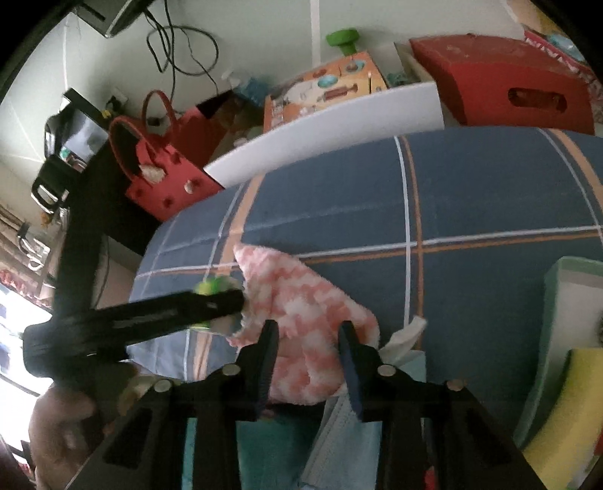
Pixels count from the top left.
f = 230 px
Measured from the camera, the point at column 361, row 197 is 206 millimetres away.
The direct distance between the point at column 392, row 78 and the point at column 211, row 142 works out to 392 millimetres.
The direct distance between the point at column 432, row 203 and the point at column 361, row 197 works out to 67 millimetres.
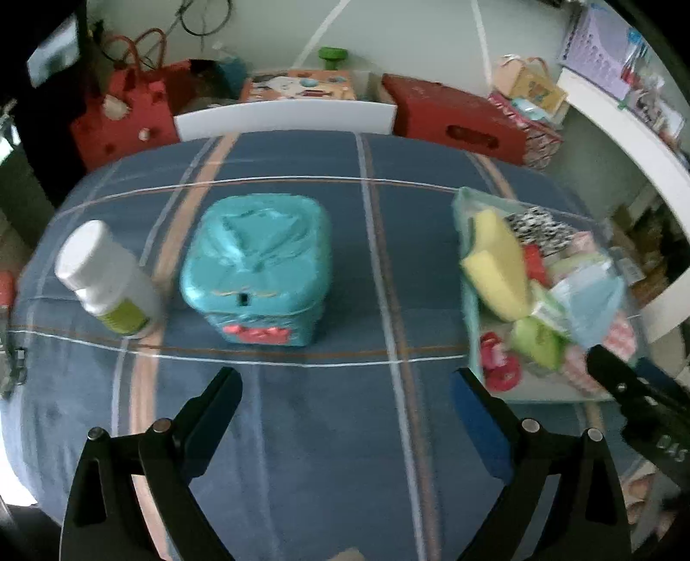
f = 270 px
Measured from the camera, the point at column 285, row 225 is 139 millimetres away.
The direct distance between the point at column 288, row 352 and the point at column 221, row 91 works out to 690 millimetres.
The direct distance between the point at column 500, row 395 and the point at column 471, row 319 works out to 72 millimetres.
